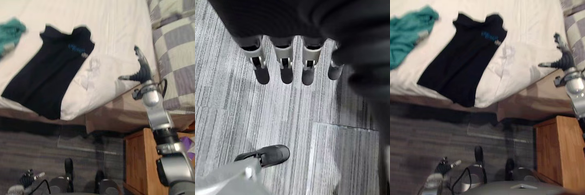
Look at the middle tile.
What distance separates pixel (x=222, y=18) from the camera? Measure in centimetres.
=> around 8 cm
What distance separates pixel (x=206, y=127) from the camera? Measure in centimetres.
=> around 53 cm
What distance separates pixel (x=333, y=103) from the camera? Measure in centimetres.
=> around 60 cm
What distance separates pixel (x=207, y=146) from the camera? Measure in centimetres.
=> around 53 cm
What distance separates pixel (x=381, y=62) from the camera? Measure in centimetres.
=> around 6 cm
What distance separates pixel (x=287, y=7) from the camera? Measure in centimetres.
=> around 7 cm
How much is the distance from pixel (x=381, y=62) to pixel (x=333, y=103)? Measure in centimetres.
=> around 56 cm
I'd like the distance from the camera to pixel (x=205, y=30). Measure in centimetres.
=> around 58 cm
